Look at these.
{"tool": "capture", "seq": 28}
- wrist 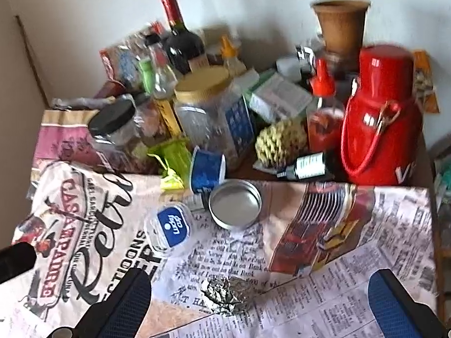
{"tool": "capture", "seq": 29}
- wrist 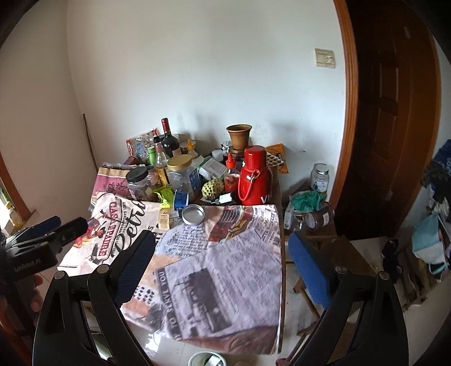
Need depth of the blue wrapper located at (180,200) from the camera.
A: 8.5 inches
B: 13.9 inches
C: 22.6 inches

C: 22.6 inches

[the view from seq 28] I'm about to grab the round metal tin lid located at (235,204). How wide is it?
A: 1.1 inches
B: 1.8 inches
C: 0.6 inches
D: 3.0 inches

D: 3.0 inches

